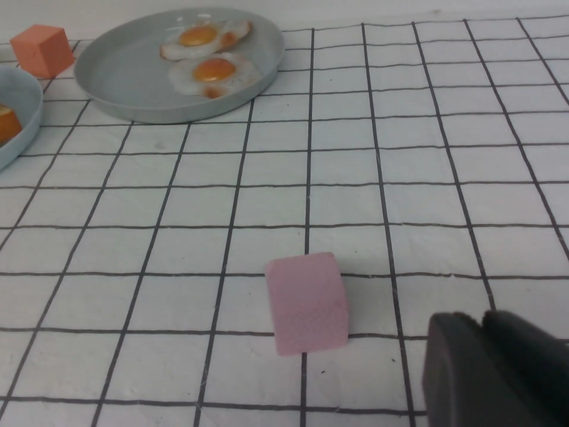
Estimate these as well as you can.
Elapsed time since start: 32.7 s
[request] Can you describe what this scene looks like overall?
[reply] A white surface marked with a grid of black lines fills most of the view, with a pink block resting on it. At the upper left are a pale plate holding what look like two fried eggs, an orange block, and part of a light blue dish. A dark shape, probably part of the gripper, shows in the lower right corner.
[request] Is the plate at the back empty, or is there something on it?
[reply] It isn't empty; it has what look like two fried eggs on it.
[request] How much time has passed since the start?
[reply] 32.7 seconds
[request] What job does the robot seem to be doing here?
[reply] Possibly picking up or moving a block
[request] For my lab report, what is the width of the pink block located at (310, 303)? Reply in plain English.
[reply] A gripper closing on the pink block located at (310, 303) needs an opening of about 3.5 cm.
